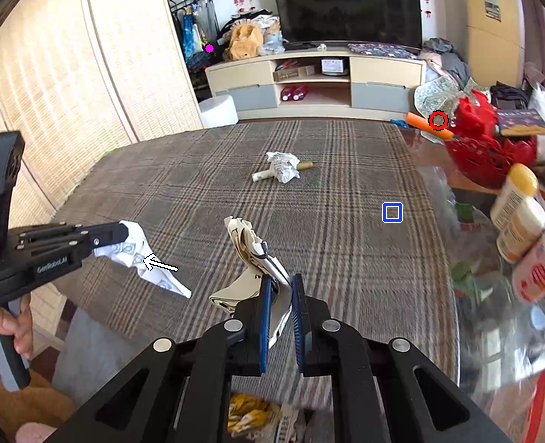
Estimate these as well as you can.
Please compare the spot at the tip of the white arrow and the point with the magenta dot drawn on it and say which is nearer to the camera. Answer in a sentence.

The spot at the tip of the white arrow is nearer the lens.

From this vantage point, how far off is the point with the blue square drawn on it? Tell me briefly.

276 mm, roughly.

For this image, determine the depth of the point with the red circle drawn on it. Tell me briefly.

Depth: 1012 mm.

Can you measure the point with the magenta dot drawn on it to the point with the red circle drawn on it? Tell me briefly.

Roughly 1854 mm.

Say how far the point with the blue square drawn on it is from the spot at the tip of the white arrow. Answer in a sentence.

My estimate is 302 mm.

